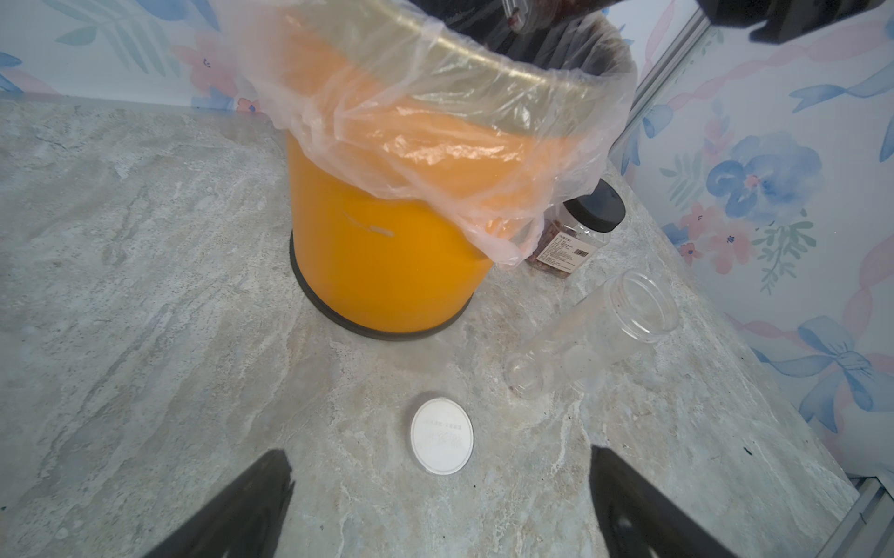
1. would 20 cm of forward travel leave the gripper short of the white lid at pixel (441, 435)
Nope.
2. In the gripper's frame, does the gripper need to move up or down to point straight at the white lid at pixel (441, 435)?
Down.
